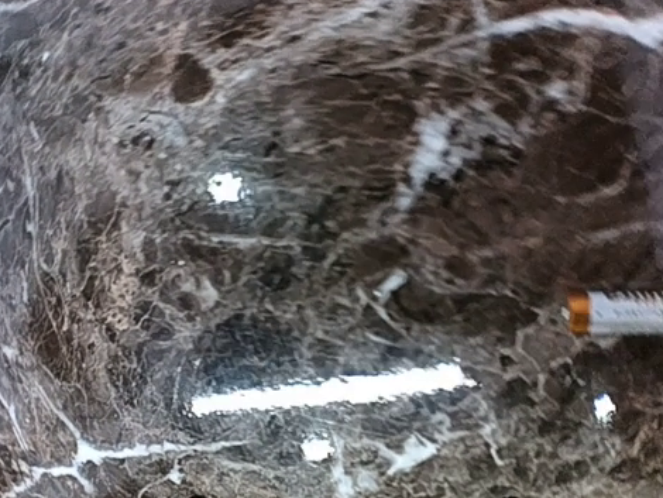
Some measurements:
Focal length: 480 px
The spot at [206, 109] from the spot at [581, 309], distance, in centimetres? 11.9 centimetres
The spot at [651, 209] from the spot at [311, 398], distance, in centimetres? 11.4 centimetres
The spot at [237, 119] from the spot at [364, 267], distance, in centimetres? 5.7 centimetres
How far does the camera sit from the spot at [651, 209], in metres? 0.103 metres
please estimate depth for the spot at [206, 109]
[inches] 5.6 inches
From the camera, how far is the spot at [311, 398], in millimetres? 148 millimetres
